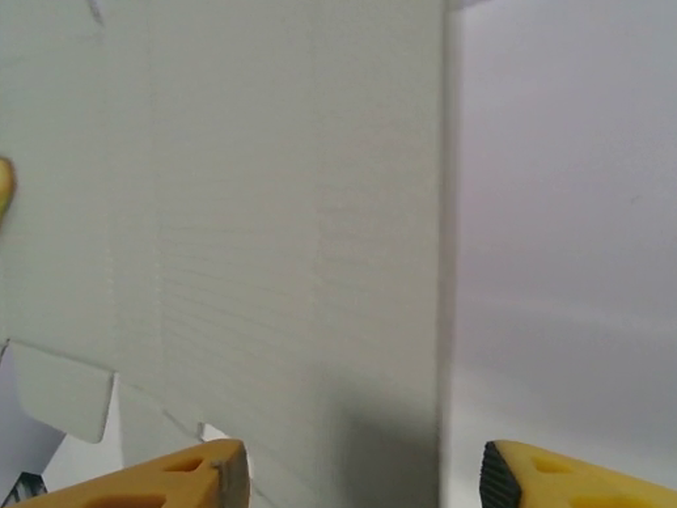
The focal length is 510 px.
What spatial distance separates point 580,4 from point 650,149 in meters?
0.197

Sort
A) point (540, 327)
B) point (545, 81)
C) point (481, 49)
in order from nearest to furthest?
point (540, 327) < point (545, 81) < point (481, 49)

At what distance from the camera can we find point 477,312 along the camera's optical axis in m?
0.342

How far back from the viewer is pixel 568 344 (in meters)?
0.283

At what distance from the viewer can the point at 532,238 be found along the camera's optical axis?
34.2cm

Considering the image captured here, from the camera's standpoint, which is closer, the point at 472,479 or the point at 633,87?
the point at 472,479

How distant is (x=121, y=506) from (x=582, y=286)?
0.285 m

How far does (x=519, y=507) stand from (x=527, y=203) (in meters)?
0.320

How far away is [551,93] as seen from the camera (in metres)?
0.406

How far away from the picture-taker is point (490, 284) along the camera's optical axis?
346 millimetres

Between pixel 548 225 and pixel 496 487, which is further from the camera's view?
pixel 548 225

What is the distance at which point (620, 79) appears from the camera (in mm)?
363

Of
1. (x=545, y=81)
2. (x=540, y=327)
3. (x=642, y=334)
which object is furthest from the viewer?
(x=545, y=81)

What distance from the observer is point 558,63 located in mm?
420

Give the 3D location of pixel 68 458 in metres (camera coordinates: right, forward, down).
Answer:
(-0.359, 0.680, 0.273)

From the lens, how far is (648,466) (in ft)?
0.734

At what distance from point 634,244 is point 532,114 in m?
0.162

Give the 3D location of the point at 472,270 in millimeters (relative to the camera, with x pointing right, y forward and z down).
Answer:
(96, 365, 12)

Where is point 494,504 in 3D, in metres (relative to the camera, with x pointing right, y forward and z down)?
(0.027, 0.084, 0.043)

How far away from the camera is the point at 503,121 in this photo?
429 millimetres

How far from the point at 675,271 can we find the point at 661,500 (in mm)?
242

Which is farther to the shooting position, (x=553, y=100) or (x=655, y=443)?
(x=553, y=100)

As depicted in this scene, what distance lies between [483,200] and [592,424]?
0.633ft
